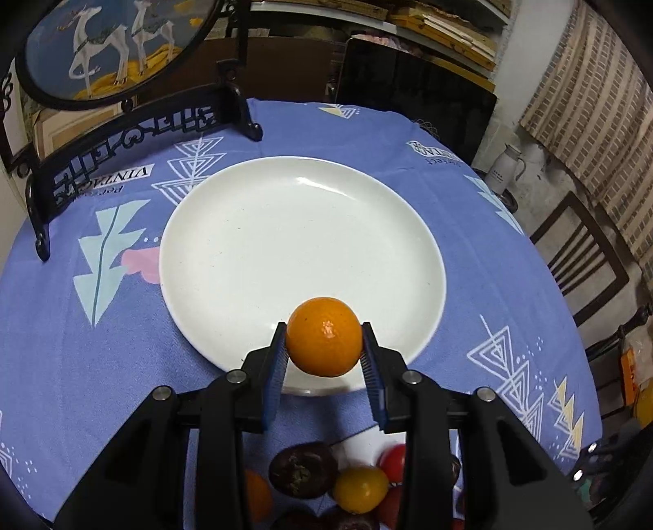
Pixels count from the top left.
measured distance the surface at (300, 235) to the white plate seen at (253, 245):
4.8 cm
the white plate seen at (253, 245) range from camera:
22.6 cm
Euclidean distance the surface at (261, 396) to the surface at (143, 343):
15.4 cm
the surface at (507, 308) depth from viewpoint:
24.8 cm
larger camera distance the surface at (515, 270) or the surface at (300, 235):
The surface at (515, 270)
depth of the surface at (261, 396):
7.0 cm
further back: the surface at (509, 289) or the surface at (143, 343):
The surface at (509, 289)
